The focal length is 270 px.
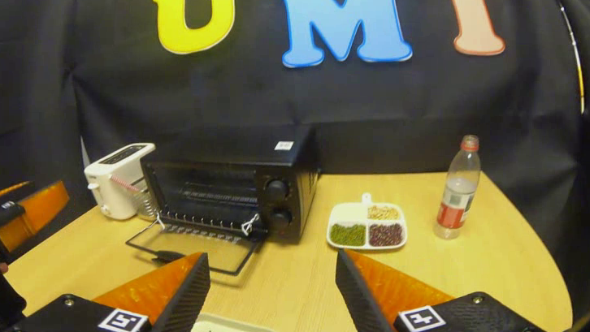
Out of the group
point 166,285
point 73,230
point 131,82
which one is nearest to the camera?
point 166,285

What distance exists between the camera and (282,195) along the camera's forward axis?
0.42 metres

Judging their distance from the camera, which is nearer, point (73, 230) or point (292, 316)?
point (292, 316)

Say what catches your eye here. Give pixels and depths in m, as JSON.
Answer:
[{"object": "oven", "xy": [236, 187], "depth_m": 0.607}, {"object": "plastic bottle", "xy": [457, 187], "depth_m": 0.392}, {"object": "wooden table", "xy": [464, 280], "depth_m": 0.322}]

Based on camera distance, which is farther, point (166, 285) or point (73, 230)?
point (73, 230)

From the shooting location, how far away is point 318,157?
736 mm

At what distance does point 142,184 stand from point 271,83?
46.5 cm

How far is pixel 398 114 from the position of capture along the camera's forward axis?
0.64 meters

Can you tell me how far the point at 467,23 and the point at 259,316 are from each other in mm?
869

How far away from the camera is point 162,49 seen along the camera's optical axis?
681mm

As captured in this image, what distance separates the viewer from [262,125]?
73.2 cm

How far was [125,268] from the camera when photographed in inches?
16.01

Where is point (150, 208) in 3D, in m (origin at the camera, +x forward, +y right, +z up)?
(0.557, -0.345, -0.123)

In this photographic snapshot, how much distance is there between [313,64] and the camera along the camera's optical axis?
0.63 m

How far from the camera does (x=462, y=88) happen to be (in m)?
0.57

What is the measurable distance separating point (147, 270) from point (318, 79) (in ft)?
2.10

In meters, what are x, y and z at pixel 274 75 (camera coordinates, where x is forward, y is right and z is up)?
(0.660, -0.053, 0.276)

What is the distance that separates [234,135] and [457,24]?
68.6 centimetres
